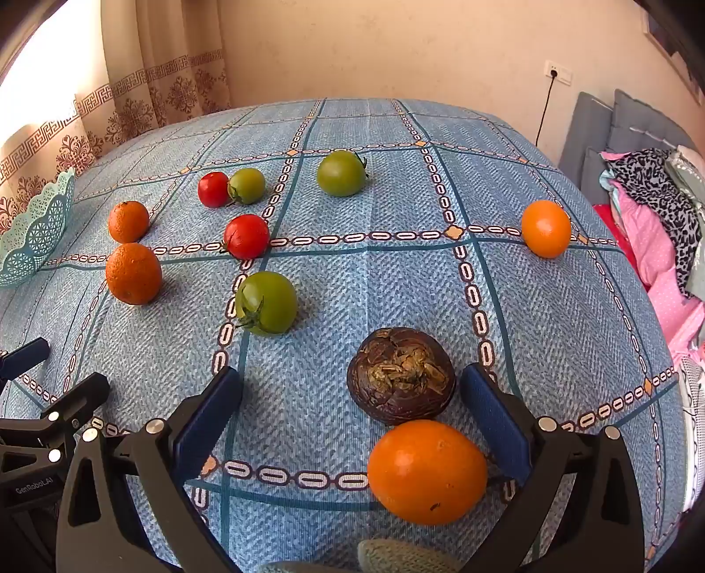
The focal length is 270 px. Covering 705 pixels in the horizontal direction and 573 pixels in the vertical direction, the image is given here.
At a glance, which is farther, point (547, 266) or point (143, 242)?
point (143, 242)

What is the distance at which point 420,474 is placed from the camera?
2.41 inches

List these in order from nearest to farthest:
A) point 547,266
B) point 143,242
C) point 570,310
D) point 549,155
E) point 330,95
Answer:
1. point 570,310
2. point 547,266
3. point 143,242
4. point 330,95
5. point 549,155

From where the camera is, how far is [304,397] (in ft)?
0.353

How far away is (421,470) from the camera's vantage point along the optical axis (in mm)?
62

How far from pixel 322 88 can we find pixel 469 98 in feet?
2.162

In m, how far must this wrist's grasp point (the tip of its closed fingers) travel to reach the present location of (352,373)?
0.032

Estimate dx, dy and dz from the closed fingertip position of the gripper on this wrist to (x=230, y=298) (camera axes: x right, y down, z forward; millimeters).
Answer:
(-66, -33, 10)

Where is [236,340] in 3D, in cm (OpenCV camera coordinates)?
(-5.5, 2.4, 12.4)

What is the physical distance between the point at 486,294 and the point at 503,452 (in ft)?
0.279

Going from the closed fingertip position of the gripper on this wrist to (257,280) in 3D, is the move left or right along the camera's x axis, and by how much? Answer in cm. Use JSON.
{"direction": "left", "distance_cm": 4.1}

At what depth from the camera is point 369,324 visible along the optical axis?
0.127 metres

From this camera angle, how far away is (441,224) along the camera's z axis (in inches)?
6.61

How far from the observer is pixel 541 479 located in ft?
0.134

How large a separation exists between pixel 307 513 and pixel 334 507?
0.011m

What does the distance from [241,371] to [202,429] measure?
0.143ft

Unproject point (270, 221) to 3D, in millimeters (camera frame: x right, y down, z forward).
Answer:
(-54, -48, 177)

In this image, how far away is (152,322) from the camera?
0.421ft

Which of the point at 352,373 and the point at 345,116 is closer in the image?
the point at 352,373

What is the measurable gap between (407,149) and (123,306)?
0.887 feet

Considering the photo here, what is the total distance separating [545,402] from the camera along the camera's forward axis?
0.091m

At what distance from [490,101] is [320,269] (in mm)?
1321

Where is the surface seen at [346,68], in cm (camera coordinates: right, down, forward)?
(-1.3, -94.0, 86.2)

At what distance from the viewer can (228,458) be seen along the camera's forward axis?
9.0 cm

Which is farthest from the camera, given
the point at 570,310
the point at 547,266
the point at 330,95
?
the point at 330,95

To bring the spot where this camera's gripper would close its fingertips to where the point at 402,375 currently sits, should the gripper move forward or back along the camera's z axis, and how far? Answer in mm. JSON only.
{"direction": "back", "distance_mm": 41}

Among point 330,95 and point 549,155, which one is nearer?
point 330,95
